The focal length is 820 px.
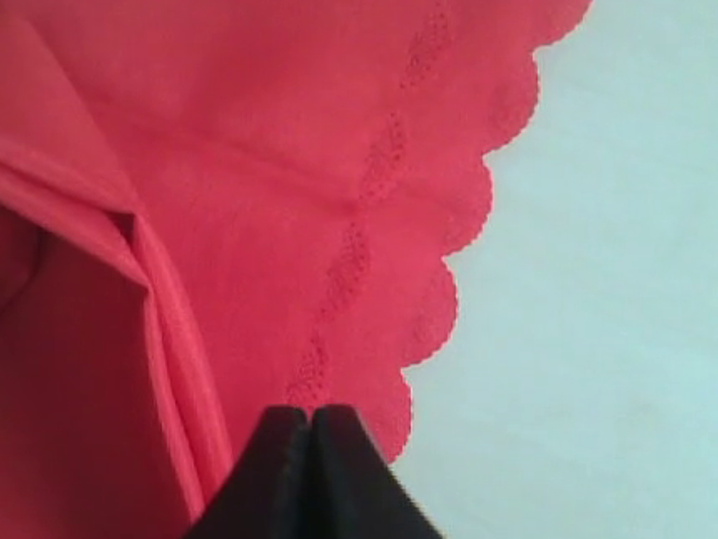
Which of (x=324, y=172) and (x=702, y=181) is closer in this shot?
(x=324, y=172)

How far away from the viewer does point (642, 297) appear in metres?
0.283

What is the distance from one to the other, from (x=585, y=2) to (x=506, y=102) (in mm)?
43

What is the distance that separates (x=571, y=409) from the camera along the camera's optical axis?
0.278 metres

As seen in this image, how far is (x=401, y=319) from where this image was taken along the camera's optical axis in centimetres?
26.1

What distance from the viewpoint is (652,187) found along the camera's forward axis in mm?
286

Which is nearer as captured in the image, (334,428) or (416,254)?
(334,428)

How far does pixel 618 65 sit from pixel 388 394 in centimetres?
13.7

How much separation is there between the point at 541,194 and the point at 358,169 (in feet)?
0.217

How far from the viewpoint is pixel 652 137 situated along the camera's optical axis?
287mm

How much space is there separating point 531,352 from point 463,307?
0.089 ft

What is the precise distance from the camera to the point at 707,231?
288 millimetres

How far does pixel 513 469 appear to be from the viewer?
27.4 centimetres

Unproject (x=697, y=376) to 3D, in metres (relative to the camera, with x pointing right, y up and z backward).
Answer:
(0.111, -0.035, -0.284)

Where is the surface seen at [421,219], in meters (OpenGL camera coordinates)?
(0.020, 0.016, -0.263)

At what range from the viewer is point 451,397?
0.890 feet

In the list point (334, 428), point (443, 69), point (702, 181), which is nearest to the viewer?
point (334, 428)

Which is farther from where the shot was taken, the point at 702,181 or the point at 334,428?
the point at 702,181

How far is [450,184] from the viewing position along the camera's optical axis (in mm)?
266

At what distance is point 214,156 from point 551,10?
0.123 m

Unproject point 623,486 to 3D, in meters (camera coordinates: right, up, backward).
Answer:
(0.085, -0.070, -0.279)

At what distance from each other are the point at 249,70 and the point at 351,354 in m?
0.093

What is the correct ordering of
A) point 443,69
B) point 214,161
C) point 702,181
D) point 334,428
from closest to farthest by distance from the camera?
1. point 334,428
2. point 214,161
3. point 443,69
4. point 702,181
